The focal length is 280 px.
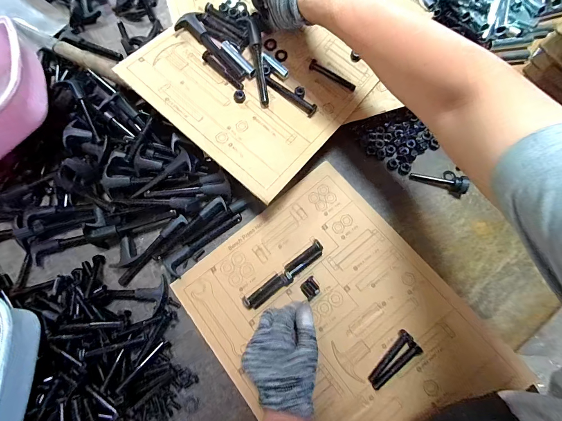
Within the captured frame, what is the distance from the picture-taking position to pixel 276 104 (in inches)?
16.57

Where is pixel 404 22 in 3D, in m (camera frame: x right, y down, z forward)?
(0.113, -0.172, 0.260)

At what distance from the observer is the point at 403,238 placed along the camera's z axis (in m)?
0.41

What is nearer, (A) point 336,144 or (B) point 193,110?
(B) point 193,110

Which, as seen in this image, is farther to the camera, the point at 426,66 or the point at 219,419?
the point at 219,419

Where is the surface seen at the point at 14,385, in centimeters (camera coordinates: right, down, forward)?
(-28.5, 18.7, 30.3)

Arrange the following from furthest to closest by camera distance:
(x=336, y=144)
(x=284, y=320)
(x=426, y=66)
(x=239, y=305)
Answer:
(x=336, y=144)
(x=239, y=305)
(x=284, y=320)
(x=426, y=66)

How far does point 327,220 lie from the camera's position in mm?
421

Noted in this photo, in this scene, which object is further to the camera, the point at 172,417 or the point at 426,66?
the point at 172,417

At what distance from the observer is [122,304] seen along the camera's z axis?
1.340 feet

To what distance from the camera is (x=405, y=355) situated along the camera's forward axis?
0.36 meters

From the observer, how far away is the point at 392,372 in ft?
1.18

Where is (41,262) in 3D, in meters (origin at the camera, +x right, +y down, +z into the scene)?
(-0.370, 0.080, 0.438)

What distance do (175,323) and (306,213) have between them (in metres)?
0.24

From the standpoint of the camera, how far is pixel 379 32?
278mm

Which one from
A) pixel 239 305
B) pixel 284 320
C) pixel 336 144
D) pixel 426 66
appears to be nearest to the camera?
pixel 426 66

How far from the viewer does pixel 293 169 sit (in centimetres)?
39.6

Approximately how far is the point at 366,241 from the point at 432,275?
0.314ft

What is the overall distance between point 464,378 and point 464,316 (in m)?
0.07

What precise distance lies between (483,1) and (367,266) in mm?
483

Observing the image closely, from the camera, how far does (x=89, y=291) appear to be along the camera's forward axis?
1.279 feet

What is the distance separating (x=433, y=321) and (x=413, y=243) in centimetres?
10.5

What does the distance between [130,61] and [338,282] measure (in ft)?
1.44
